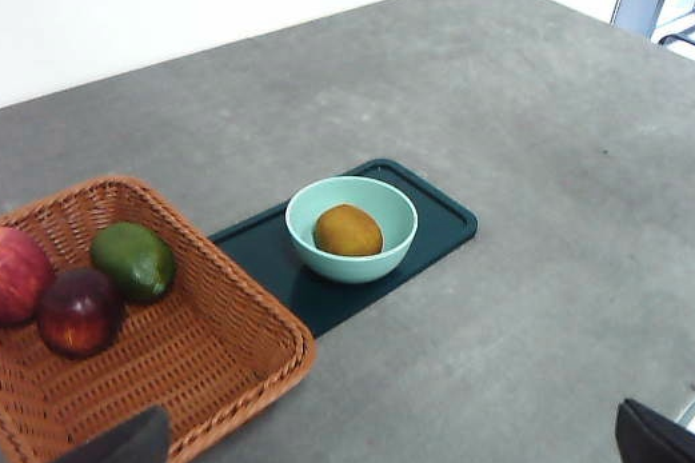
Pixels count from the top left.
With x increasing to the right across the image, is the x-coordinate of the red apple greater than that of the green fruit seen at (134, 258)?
No
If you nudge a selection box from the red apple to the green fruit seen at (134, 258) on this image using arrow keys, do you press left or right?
Right
